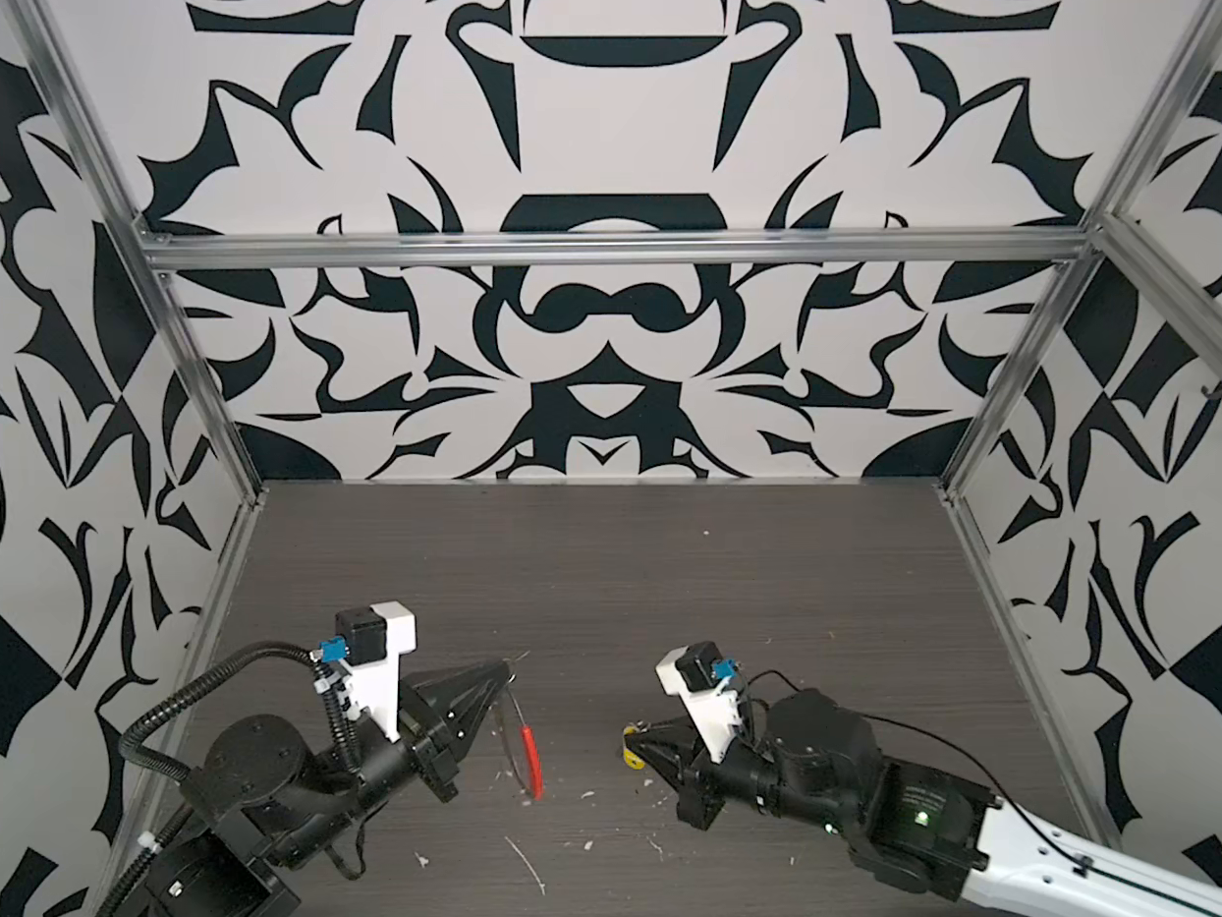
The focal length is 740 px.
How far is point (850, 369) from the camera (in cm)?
112.5
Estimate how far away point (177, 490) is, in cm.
106.7
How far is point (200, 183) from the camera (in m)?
0.903
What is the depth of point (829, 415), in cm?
118.6
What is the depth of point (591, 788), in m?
0.900
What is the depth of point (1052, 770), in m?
0.949
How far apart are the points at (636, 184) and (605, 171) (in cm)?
4.2
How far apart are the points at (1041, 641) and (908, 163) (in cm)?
68.2
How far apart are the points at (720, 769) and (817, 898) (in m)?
0.337
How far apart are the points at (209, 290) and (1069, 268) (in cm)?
113.6
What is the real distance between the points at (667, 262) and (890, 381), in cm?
40.0
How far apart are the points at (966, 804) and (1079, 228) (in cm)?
81.0
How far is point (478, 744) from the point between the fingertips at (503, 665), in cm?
6.4
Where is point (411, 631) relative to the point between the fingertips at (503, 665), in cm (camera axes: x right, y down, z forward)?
-5.6, -3.6, -8.3
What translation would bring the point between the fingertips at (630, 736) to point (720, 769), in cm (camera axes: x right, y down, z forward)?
6.7, 0.6, -8.6
